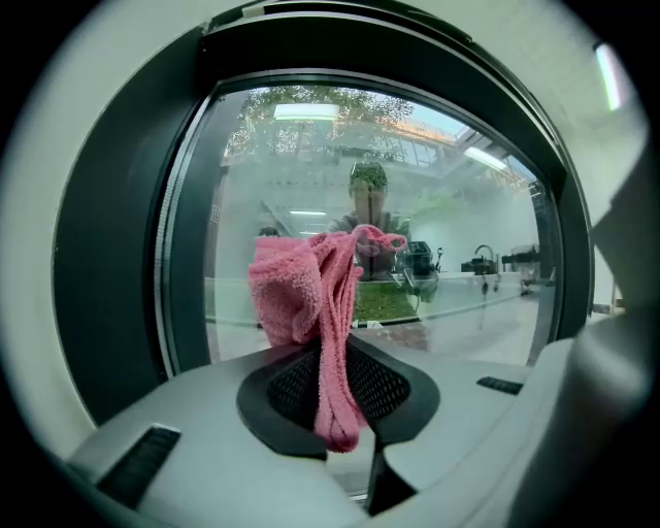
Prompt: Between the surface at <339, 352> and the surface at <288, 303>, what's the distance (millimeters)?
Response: around 44 millimeters

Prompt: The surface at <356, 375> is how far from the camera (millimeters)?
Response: around 83 millimeters

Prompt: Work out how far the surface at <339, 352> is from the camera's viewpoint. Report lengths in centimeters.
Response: around 8.9 centimeters

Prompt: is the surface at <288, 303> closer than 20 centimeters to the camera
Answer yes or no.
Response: yes

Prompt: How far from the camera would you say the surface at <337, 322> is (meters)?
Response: around 0.094 meters

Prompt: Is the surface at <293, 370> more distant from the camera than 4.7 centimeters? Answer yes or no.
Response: yes

